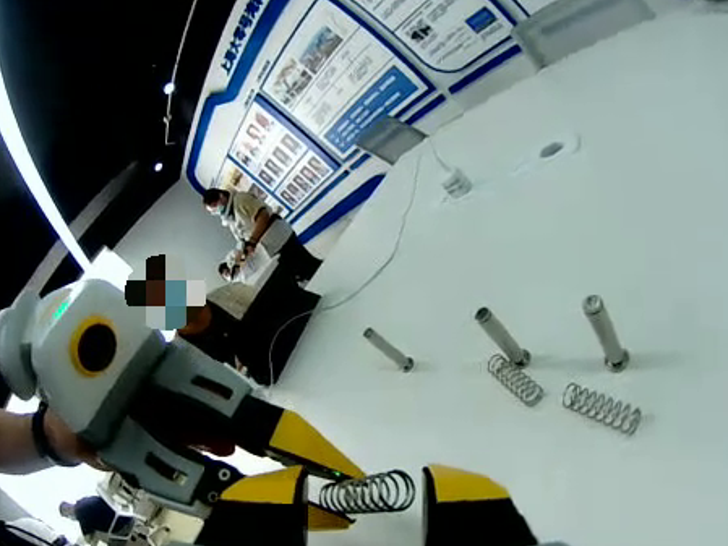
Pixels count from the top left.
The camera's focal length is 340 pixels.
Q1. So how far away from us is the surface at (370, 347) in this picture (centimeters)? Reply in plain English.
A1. 41.7cm, roughly.

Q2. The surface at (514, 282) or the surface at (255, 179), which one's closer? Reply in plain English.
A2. The surface at (514, 282), I think.

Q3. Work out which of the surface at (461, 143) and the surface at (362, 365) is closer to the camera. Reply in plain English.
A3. The closer one is the surface at (362, 365).

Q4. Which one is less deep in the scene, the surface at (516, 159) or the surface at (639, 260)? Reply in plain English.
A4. The surface at (639, 260), I think.

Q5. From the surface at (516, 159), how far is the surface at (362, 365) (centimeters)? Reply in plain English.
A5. roughly 38.1cm

